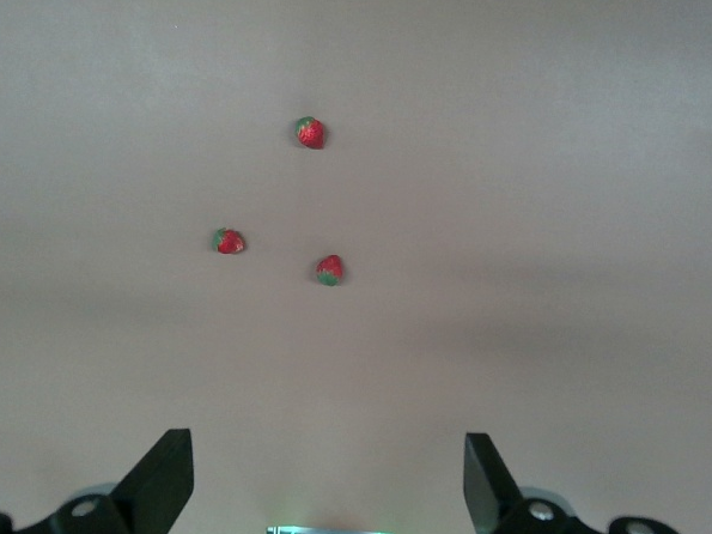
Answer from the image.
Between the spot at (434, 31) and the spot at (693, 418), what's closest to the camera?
spot at (434, 31)
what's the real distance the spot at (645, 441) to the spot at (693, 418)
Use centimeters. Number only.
7.3
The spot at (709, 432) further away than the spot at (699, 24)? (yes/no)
yes
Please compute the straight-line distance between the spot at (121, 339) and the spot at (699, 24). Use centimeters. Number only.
80.0
